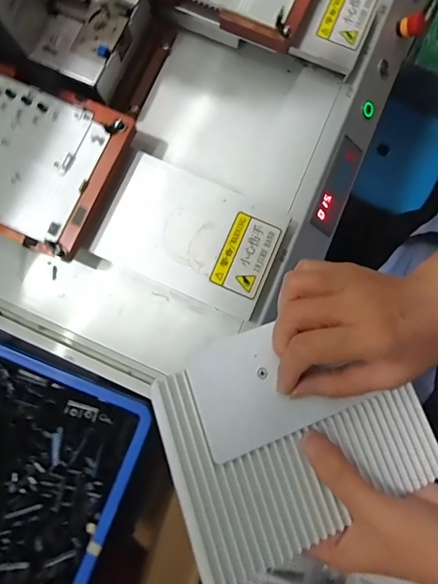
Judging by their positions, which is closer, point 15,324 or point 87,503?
point 15,324

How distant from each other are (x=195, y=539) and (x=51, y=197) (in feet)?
1.01

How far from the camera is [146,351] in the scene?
46.5 centimetres

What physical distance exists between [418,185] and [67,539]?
0.91m

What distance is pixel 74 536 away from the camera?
558mm

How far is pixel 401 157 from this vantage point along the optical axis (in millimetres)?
933

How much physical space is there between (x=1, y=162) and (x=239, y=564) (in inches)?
15.19

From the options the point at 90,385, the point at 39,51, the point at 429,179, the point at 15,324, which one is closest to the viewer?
the point at 39,51

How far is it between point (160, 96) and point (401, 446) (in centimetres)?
41.6

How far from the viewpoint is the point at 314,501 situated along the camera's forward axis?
0.30 m

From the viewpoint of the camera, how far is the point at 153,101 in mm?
469

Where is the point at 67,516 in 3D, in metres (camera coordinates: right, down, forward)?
(-0.185, 0.267, 0.565)

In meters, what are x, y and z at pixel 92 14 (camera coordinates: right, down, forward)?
(-0.127, -0.280, 0.388)

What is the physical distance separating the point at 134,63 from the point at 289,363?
1.227 feet

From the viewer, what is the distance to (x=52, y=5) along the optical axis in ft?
1.26

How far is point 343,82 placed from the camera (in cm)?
47.3

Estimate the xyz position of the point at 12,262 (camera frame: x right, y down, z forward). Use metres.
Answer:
(-0.231, -0.036, 0.470)

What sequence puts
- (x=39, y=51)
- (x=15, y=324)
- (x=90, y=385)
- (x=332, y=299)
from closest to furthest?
(x=332, y=299), (x=39, y=51), (x=15, y=324), (x=90, y=385)

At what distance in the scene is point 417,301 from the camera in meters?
0.29

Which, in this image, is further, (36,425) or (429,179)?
(429,179)

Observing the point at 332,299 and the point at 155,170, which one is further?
the point at 155,170

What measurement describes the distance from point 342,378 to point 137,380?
9.61 inches

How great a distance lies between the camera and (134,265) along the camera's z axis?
434 mm
